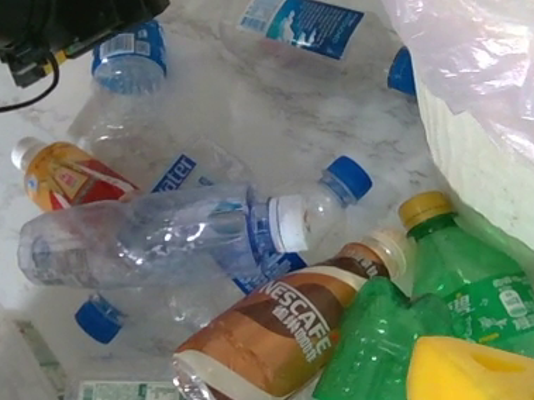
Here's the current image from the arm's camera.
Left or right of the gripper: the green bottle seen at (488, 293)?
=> right
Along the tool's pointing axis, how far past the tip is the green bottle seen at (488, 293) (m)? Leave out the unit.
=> 0.164
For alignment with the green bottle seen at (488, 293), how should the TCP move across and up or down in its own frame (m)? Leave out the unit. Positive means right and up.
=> 0.157, -0.117
